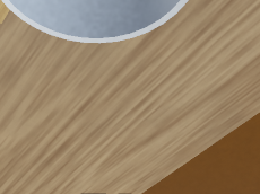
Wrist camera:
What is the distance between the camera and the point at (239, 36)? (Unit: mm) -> 342
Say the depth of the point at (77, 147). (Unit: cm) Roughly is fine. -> 45
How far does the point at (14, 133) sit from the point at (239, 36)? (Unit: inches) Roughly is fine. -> 9
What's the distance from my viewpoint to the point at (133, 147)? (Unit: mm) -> 448
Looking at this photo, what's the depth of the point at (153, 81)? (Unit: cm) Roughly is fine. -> 38
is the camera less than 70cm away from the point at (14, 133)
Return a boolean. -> true
